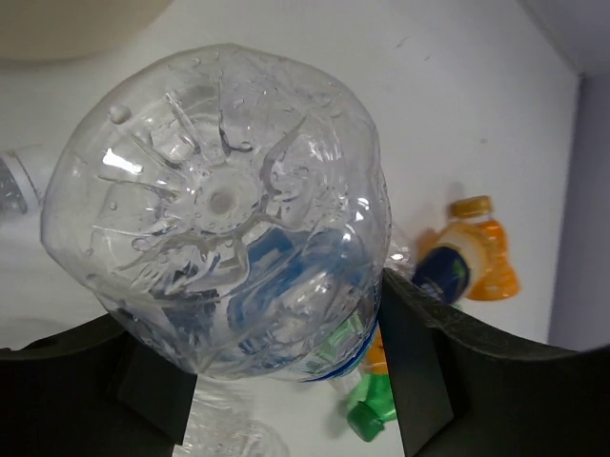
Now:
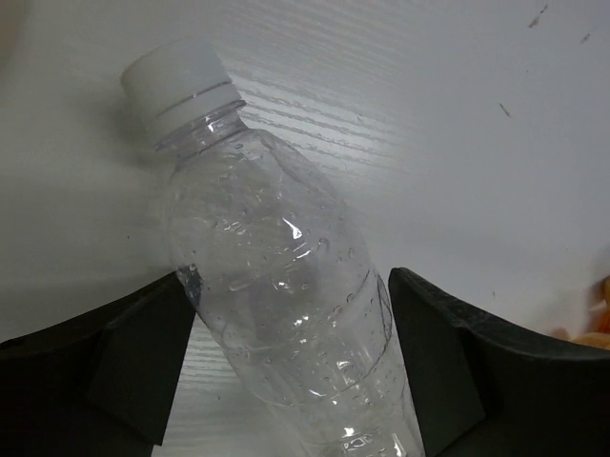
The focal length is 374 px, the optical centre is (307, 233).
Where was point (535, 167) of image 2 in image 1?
[405, 122]
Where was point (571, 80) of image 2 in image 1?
[420, 78]
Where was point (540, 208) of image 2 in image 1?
[410, 146]
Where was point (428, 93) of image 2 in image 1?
[347, 69]
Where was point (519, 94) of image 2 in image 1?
[393, 80]
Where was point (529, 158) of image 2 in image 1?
[402, 116]
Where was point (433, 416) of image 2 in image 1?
on the gripper
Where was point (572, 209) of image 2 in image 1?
[428, 152]
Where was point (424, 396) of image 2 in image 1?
on the gripper
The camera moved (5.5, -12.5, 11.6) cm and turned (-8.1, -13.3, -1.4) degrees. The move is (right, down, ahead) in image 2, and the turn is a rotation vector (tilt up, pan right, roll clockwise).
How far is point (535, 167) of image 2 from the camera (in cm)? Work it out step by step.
In image 1: (405, 122)
Lens distortion: small
With the camera's turn undone = (405, 122) rotated by (8.1, 13.3, 1.4) degrees = (519, 51)
Disparity in y = 51 - 167 = -116 px
Pixels from centre = 51 - 233 = -182 px
Depth = (focal length * move down - pixels from centre * move ahead) / disparity = (374 * (-12.5) - (-182) * 11.6) / (-116) = (-4675 - (-2111.2)) / (-116) = -2563.8 / (-116) = 22.1 cm
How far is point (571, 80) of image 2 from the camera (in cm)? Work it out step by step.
In image 1: (420, 78)
Lens distortion: small
With the camera's turn undone = (420, 78) rotated by (8.1, 13.3, 1.4) degrees = (543, -6)
Disparity in y = -6 - 80 = -86 px
Pixels from centre = -6 - 233 = -239 px
Depth = (focal length * move down - pixels from centre * move ahead) / disparity = (374 * (-12.5) - (-239) * 11.6) / (-86) = (-4675 - (-2772.4)) / (-86) = -1902.6 / (-86) = 22.1 cm
